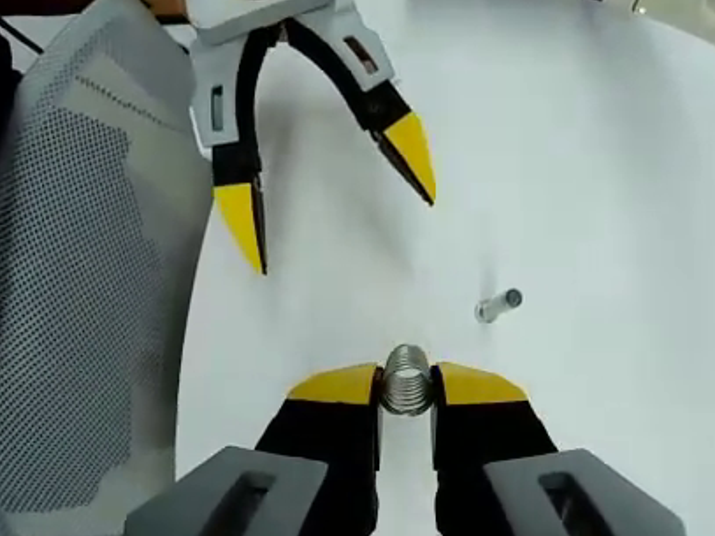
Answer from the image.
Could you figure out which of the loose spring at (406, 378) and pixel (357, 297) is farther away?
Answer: pixel (357, 297)
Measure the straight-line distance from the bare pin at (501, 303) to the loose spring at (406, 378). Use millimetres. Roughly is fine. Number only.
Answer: 111
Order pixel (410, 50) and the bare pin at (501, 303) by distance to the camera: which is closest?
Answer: bare pin at (501, 303)
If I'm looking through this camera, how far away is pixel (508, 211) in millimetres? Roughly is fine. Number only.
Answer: 270
